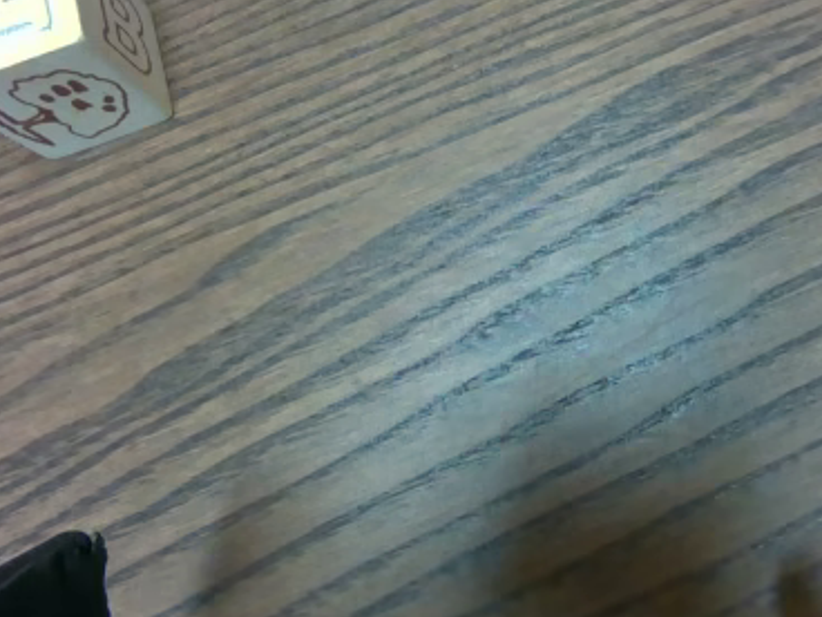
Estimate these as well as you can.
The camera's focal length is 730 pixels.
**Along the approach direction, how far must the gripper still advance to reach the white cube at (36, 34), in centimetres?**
6.2 cm in the pointing direction.

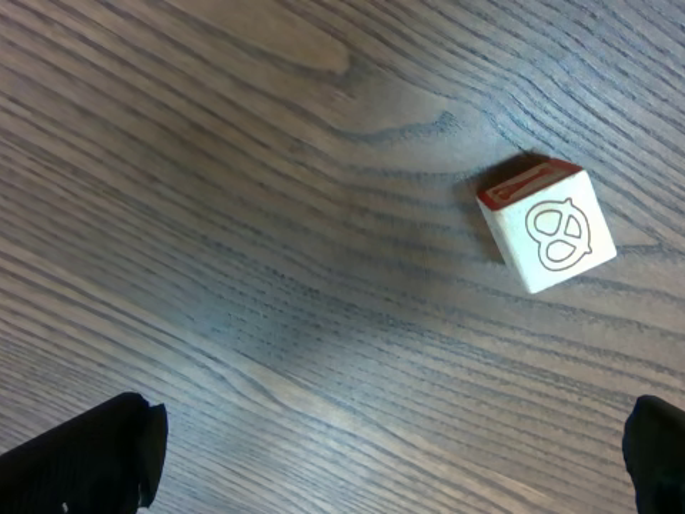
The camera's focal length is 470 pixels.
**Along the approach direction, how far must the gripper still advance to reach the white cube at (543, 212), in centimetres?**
6.0 cm in the pointing direction.

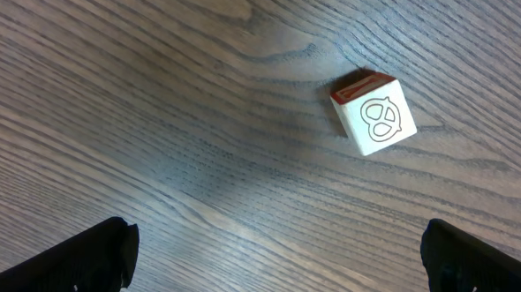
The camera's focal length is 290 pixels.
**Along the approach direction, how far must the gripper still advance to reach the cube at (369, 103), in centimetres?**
6.0 cm in the pointing direction.

